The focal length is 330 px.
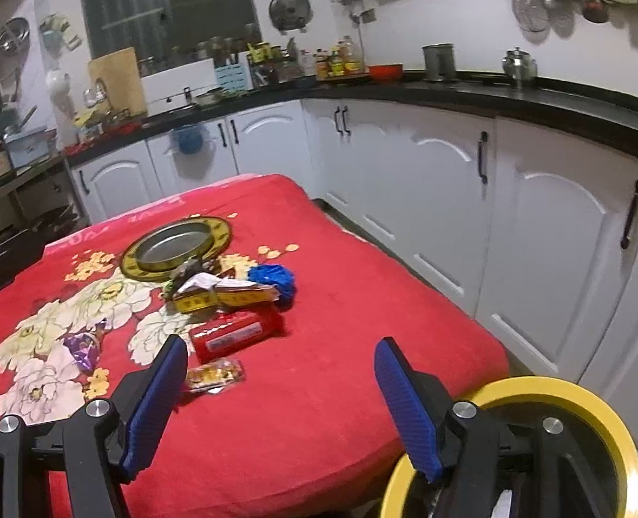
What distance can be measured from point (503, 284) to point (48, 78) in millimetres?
2335

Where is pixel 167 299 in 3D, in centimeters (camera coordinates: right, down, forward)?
(-18.0, 4.9, 36.5)

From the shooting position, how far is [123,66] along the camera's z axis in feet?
5.107

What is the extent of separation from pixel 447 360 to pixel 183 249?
0.425 meters

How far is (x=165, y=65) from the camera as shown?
1.746m

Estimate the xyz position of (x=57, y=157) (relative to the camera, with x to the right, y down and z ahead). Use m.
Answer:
(-1.187, -0.480, 1.126)

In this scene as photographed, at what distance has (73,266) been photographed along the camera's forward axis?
19.50 inches

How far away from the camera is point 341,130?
135.9 cm

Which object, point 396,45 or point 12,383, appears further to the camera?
point 396,45

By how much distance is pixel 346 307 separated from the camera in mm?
355

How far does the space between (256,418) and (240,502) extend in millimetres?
75

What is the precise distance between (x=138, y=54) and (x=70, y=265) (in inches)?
77.36

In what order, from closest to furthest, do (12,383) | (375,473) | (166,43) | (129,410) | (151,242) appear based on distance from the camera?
1. (129,410)
2. (375,473)
3. (12,383)
4. (151,242)
5. (166,43)

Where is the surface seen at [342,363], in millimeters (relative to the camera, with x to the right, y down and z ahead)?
(22, 94, 291)

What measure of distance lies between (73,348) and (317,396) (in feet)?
0.900

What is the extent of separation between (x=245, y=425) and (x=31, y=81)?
210.6 cm

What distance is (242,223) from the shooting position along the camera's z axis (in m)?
0.553

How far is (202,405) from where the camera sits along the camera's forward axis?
0.857 feet

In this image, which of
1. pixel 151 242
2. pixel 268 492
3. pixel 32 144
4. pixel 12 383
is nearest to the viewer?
pixel 268 492

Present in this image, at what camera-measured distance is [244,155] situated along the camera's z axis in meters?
1.635

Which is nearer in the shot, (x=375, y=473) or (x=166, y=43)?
(x=375, y=473)

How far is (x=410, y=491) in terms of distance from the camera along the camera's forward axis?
0.233 m

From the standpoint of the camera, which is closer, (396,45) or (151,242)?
(151,242)
